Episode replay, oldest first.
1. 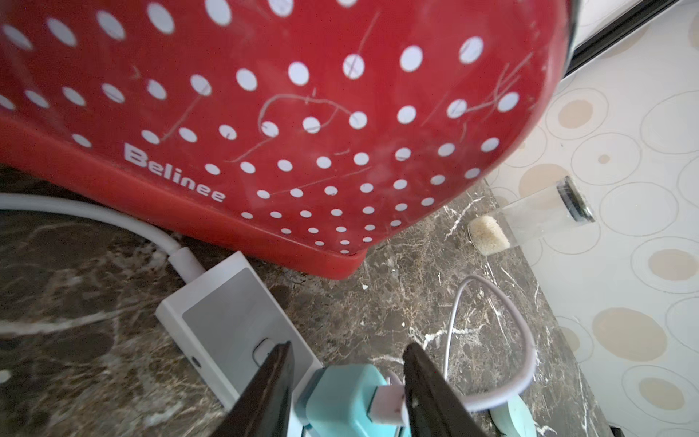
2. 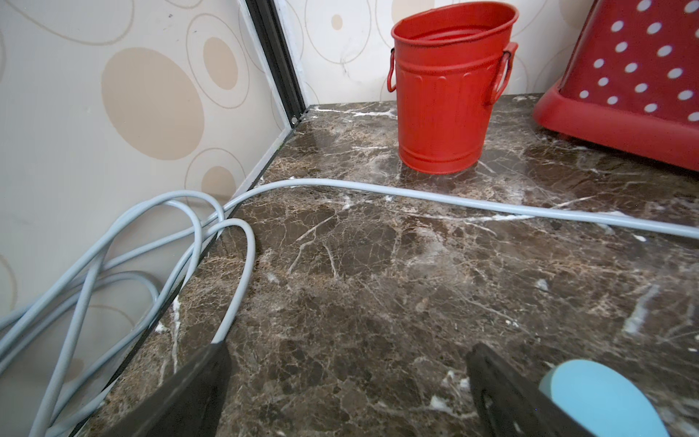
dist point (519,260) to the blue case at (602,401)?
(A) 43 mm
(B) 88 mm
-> (B)
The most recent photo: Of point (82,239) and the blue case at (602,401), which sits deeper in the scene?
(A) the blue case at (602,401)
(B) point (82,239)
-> (B)
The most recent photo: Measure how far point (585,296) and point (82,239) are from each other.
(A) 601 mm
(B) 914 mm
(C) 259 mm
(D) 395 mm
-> (D)
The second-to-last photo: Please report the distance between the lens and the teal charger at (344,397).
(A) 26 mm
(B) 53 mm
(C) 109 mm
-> (C)
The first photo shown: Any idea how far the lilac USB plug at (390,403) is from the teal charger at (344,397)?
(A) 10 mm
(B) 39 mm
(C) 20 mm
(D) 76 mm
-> (C)
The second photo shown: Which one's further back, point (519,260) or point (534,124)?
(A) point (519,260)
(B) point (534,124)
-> (B)
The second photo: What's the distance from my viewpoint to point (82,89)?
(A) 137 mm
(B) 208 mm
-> (B)
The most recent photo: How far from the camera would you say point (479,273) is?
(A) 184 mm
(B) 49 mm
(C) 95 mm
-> (A)
